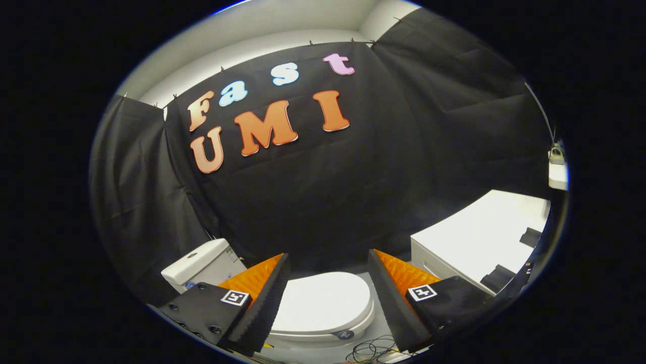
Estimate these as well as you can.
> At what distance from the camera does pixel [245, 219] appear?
Depth: 110.4 cm.
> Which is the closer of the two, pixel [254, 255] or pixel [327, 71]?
The closer one is pixel [327, 71].
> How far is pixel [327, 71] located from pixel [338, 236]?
roughly 143.8 cm
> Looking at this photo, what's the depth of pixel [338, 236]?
Depth: 116.8 cm.
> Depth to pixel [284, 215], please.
Around 110.6 cm.
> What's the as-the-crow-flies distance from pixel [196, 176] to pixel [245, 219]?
Around 60.2 cm.
